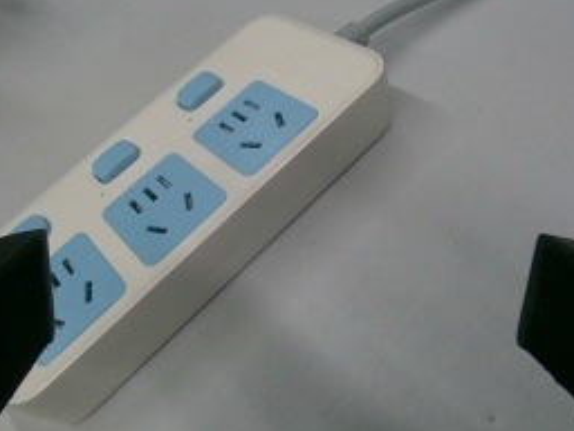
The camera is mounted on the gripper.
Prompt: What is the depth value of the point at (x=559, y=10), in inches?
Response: 8.0 in

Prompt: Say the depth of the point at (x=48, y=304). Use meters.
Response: 0.086 m

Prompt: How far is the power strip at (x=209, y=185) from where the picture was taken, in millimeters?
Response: 158 mm

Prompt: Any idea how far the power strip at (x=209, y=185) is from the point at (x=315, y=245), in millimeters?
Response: 43 mm

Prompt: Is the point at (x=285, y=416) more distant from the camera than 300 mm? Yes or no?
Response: no

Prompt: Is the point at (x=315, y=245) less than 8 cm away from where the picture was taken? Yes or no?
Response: no

